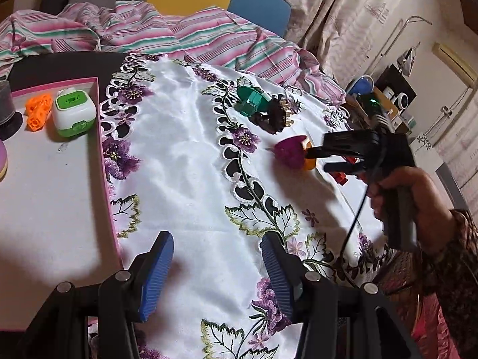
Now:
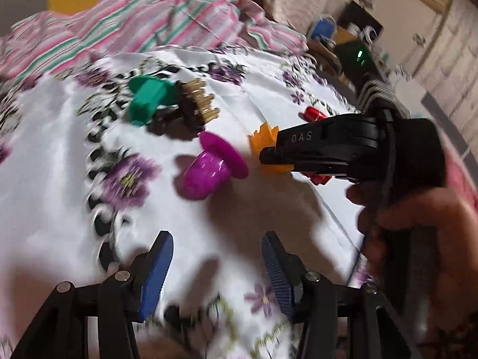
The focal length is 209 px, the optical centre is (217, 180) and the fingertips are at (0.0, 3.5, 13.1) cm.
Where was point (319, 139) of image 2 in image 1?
[350, 138]
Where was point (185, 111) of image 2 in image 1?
[275, 115]
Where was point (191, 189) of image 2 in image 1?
[282, 154]
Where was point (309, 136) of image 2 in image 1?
[345, 137]
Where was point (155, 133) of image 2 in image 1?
[253, 123]
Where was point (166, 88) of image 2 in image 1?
[263, 100]
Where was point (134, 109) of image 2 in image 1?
[245, 104]
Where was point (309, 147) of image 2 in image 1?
[344, 144]
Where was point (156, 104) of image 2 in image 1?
[258, 106]
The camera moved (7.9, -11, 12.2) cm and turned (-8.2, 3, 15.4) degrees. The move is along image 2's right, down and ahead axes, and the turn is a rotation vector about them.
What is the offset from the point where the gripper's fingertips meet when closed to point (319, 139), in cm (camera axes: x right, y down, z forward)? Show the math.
In image 1: (350, 138)
Lens distortion: too large to triangulate
Depth by eye ≈ 11.2 cm
Right of the camera ≈ 6.1 cm
Down from the camera ≈ -2.4 cm
From the fingertips = (right, down, depth) - fingertips = (6.1, -2.4, 11.2) - (0.0, 3.5, 13.1) = (6.1, -5.9, -1.9) cm
Between the fingers? no
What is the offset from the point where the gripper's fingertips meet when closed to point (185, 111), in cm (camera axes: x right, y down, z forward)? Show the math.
In image 1: (275, 115)
Lens distortion: too large to triangulate
Depth by eye ≈ 19.9 cm
Right of the camera ≈ -3.2 cm
Down from the camera ≈ -6.9 cm
From the fingertips = (right, down, depth) - fingertips = (-3.2, -6.9, 19.9) - (0.0, 3.5, 13.1) = (-3.2, -10.4, 6.8) cm
Between the fingers? no
